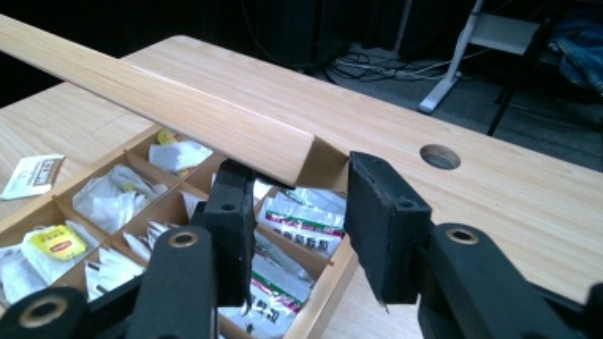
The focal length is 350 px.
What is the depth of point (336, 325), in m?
0.273
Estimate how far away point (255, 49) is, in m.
1.923
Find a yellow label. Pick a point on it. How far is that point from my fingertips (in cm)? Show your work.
Where the fingertips would meet: pixel (298, 175), depth ≈ 11.2 cm
Yellow label: pixel (56, 239), depth ≈ 25.3 cm
Forward = object depth - fingertip depth = 25.3 - 11.2 = 14.1 cm
Right of the fingertips ≈ -16.8 cm
Down from the fingertips ≈ 5.6 cm
Straight-line distance = √(forward² + right² + down²) = √(14.1² + (-16.8)² + 5.6²) = 22.6 cm
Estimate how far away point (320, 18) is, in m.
1.731
